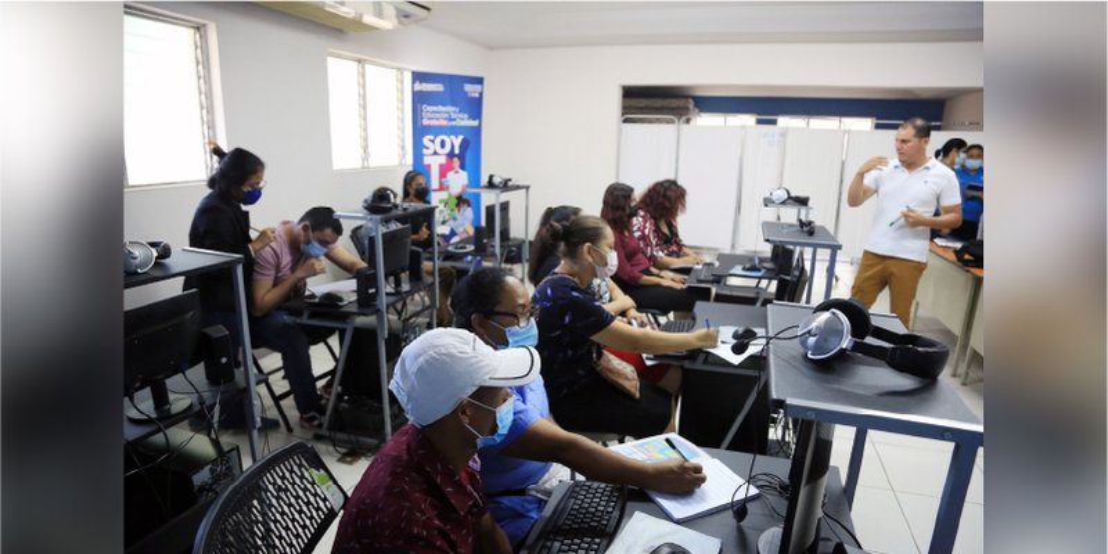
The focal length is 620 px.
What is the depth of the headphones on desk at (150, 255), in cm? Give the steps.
Opposite edges: (124, 251), (171, 251)
Actual size ≈ 13.7 cm
Size in pixels = 171 − 124 = 47 px
Distance from the camera = focal length × actual size / size in pixels = 620 × 13.7 / 47 = 180.7 cm
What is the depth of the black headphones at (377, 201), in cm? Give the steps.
Opposite edges: (362, 204), (397, 204)
Actual size ≈ 17.3 cm
Size in pixels = 397 − 362 = 35 px
Distance from the camera = focal length × actual size / size in pixels = 620 × 17.3 / 35 = 306.5 cm
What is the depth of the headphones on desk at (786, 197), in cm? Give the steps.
Opposite edges: (768, 195), (810, 198)
Actual size ≈ 24.4 cm
Size in pixels = √((810 − 768)² + (198 − 195)²) = 42 px
Distance from the camera = focal length × actual size / size in pixels = 620 × 24.4 / 42 = 360.2 cm
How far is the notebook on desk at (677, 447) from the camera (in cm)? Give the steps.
Opposite edges: (609, 446), (759, 493)
Actual size ≈ 37.1 cm
Size in pixels = √((759 − 609)² + (493 − 446)²) = 157 px
Distance from the camera = focal length × actual size / size in pixels = 620 × 37.1 / 157 = 146.5 cm
